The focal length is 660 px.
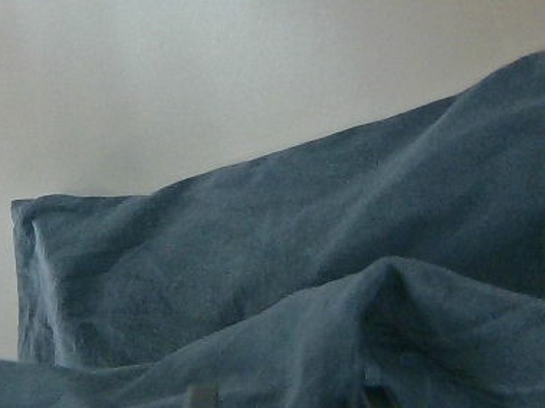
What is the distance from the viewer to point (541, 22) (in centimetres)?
25.5

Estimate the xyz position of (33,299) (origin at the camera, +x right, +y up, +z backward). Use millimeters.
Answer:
(-140, -56, -386)

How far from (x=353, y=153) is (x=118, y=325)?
0.468 ft

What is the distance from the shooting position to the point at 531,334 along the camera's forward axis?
213mm

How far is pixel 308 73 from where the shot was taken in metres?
0.318

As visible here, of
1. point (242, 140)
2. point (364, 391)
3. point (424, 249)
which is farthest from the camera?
point (242, 140)

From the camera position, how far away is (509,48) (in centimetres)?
26.0

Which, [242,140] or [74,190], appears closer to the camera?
[242,140]

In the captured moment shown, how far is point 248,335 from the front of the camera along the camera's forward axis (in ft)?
0.769

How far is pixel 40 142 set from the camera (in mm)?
449

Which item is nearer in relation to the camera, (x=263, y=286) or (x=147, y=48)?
(x=263, y=286)

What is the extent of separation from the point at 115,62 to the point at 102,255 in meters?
0.140

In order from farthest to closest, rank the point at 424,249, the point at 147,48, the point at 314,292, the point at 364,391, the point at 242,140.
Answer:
the point at 147,48
the point at 242,140
the point at 424,249
the point at 314,292
the point at 364,391

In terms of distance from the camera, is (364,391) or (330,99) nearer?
(364,391)

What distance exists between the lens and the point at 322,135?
0.989 feet

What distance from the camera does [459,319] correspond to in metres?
0.218

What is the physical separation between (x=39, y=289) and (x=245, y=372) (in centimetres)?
19.6

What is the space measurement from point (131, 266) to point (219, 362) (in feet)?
0.374

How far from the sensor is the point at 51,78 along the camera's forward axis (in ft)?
1.524

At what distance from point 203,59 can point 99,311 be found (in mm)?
147

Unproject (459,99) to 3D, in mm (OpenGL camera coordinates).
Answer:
(71, 40, -258)

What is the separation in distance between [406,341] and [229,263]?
103mm

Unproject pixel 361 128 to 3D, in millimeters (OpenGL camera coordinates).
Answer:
(38, 32, -286)
